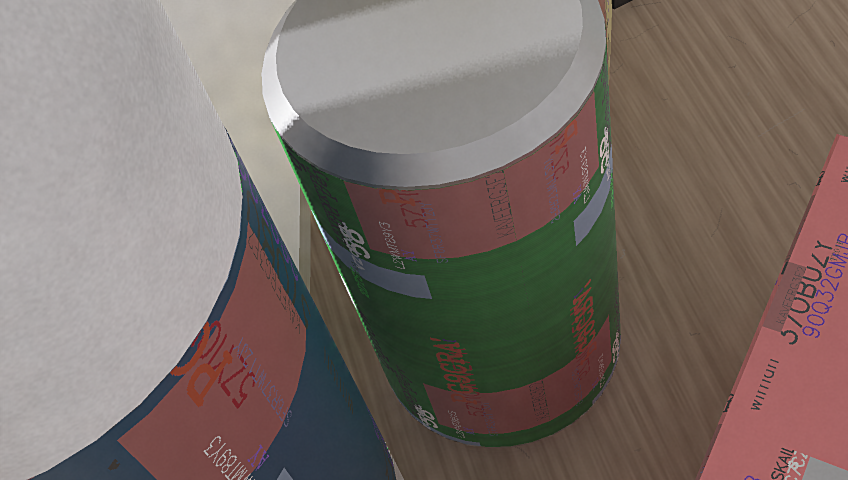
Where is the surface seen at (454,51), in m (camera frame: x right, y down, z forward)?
(0.006, -0.034, 0.193)

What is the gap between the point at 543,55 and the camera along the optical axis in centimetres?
18.9

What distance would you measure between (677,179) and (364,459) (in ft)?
0.51

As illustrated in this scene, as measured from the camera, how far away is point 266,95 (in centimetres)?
20.0

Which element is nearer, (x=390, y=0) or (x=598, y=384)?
(x=390, y=0)

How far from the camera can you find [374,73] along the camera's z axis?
194mm

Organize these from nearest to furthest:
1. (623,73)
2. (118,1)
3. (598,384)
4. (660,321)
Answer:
1. (118,1)
2. (598,384)
3. (660,321)
4. (623,73)

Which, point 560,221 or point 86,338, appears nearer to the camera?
point 86,338

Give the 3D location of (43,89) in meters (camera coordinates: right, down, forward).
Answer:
(-0.037, -0.015, 0.103)

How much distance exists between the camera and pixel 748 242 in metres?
0.30

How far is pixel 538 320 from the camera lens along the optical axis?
227 mm

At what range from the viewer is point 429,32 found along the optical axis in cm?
19.7

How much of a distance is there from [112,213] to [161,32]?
24 mm

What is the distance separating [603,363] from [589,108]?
96 millimetres

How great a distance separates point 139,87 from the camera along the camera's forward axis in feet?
0.38

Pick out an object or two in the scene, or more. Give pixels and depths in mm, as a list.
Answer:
- can (462, 198): 186 mm

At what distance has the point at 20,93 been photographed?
10.1 cm

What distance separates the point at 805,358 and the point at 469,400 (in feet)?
0.28
